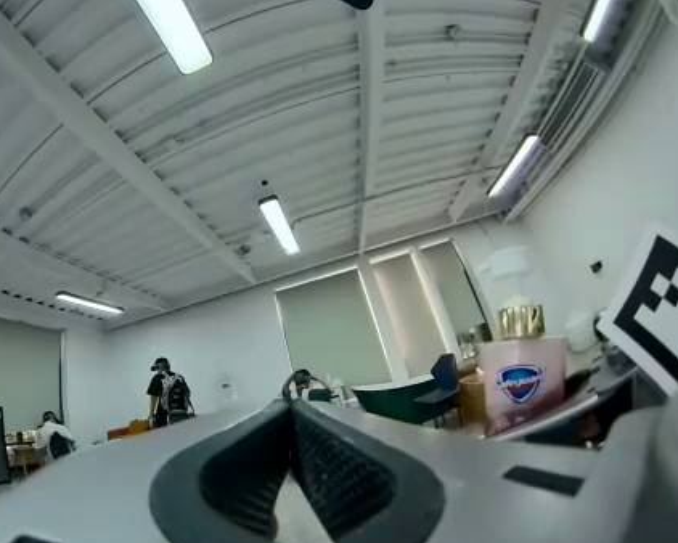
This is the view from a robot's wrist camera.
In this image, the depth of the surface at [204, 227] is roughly 248 cm.
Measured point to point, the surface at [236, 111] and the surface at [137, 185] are 99 cm apart.
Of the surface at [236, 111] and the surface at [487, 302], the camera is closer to the surface at [236, 111].
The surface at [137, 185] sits 146 cm from the camera.
